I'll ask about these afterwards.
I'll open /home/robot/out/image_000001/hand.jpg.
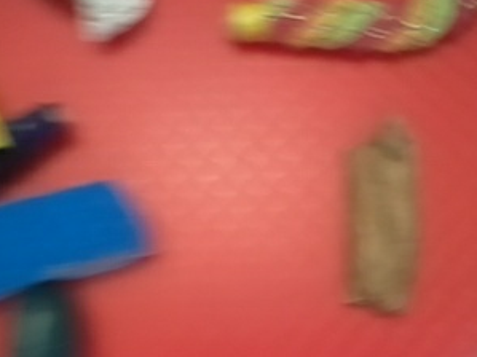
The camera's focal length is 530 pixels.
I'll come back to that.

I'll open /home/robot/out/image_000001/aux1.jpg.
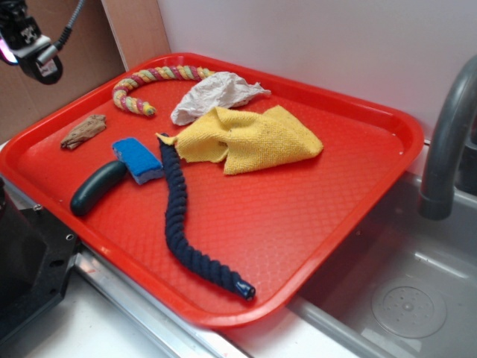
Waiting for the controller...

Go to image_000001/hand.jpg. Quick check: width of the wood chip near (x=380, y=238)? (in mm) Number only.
25

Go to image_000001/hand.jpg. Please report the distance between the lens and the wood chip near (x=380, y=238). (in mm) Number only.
183

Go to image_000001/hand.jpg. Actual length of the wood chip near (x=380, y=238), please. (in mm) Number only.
67

